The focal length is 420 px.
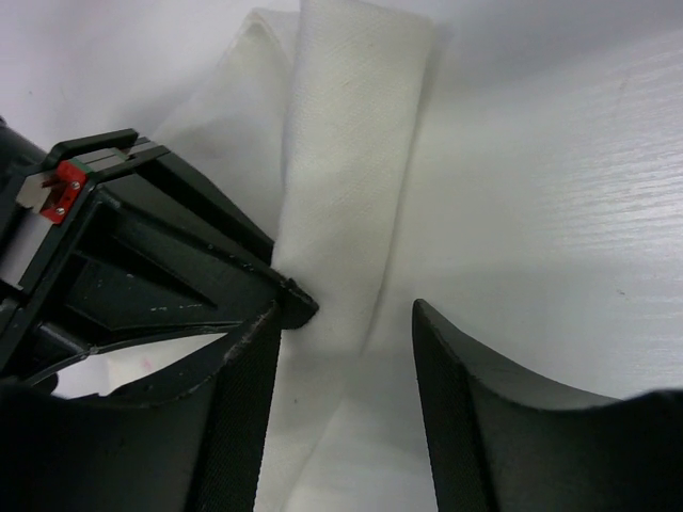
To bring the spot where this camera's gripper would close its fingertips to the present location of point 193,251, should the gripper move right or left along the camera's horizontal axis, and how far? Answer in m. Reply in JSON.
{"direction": "left", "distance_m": 0.050}

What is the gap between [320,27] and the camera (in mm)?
137

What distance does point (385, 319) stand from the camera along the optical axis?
0.525 feet

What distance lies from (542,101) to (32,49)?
0.383m

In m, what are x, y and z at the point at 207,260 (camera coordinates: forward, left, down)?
(0.142, 0.048, 0.001)

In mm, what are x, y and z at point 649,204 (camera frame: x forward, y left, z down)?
(117, -86, -15)

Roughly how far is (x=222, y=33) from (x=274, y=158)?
0.078 metres

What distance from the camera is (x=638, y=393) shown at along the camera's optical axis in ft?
0.385

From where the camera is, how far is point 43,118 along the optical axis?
315 millimetres

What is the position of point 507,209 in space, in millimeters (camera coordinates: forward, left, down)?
(137, -53, -16)

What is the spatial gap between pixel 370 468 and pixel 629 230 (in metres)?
0.123

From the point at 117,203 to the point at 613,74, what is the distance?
152mm

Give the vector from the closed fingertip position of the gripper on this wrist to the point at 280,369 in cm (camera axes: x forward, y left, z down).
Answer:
(1.7, 2.5, 2.6)

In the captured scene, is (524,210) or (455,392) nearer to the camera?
(455,392)

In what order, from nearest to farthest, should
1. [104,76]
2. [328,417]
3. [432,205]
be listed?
1. [432,205]
2. [328,417]
3. [104,76]

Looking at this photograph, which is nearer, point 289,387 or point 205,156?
point 289,387

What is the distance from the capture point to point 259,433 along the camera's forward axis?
11.5 cm

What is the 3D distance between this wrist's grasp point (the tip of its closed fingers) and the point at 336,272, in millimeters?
14

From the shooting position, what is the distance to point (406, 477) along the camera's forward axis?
0.505ft

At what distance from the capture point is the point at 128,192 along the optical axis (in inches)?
5.06

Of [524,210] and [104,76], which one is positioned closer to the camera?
[524,210]

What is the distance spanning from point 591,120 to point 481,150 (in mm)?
33

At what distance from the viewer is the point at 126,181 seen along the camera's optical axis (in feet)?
0.429

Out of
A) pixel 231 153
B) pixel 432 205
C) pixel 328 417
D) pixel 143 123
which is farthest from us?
pixel 143 123

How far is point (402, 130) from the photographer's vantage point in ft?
0.484

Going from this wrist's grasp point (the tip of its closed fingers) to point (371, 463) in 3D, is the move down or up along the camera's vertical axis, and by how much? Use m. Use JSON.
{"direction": "down", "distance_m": 0.062}

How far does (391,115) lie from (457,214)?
4.1cm
